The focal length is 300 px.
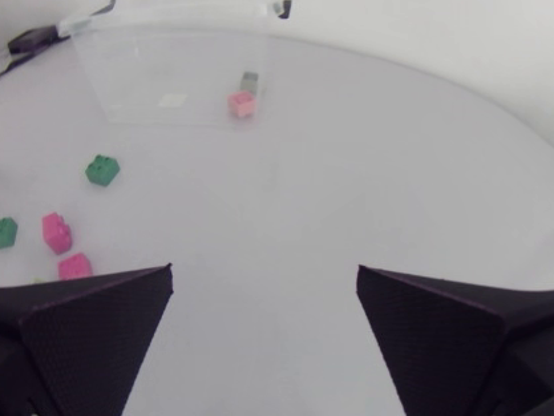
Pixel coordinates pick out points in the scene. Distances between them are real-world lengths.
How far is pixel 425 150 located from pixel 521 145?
0.882 ft

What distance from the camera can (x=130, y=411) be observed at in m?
0.182

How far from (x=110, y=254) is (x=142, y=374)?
126 millimetres

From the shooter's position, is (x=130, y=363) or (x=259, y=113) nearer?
(x=130, y=363)

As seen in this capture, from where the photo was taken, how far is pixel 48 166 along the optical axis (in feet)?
1.123

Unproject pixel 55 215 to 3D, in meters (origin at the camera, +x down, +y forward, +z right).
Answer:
(0.011, 0.257, -0.233)

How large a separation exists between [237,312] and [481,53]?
69.5cm

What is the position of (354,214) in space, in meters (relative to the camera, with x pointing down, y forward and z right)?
(0.007, 0.317, 0.083)

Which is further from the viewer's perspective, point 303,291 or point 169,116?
point 169,116

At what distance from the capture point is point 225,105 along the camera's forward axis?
0.372 m

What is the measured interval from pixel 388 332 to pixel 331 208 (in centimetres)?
24.3

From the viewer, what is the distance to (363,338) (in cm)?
23.5

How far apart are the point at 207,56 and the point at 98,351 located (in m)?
0.327

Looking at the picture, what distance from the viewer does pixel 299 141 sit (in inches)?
15.21

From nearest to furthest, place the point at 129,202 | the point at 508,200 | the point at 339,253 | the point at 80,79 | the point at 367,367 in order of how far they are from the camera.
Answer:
the point at 367,367 → the point at 339,253 → the point at 129,202 → the point at 508,200 → the point at 80,79

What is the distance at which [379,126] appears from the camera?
42.1cm

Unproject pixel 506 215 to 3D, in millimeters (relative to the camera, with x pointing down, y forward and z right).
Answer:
(14, 326, 314)

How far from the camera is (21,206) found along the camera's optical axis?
0.297 meters

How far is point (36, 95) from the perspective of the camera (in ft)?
1.567

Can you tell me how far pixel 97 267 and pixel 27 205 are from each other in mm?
167

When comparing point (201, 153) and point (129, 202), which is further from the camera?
point (201, 153)

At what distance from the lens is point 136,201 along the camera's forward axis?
0.313 metres

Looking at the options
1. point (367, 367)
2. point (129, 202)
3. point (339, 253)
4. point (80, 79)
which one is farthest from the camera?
point (80, 79)
